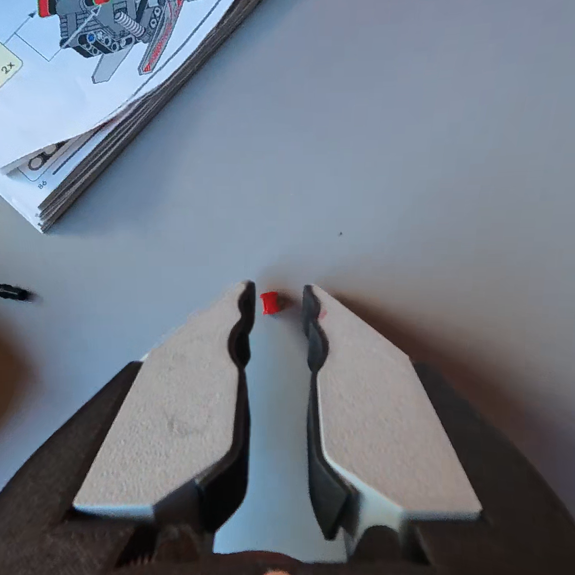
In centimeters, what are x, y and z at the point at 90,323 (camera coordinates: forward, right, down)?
(16.0, -8.2, 1.6)

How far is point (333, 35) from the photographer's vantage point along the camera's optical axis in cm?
18.3

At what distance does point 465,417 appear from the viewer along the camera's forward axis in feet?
0.258

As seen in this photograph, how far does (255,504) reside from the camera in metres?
0.143

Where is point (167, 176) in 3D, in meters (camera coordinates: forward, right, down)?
(0.173, -0.052, -0.046)

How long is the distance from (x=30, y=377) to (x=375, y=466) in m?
0.151

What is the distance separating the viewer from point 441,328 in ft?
0.508

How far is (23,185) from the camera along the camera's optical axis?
6.32 inches

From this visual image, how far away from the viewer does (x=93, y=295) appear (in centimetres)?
16.3

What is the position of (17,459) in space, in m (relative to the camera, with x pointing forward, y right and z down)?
(0.149, -0.109, 0.070)

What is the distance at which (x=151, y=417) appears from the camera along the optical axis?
0.077 meters

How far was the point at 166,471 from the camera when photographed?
0.217 feet

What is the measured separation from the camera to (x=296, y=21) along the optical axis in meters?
0.186
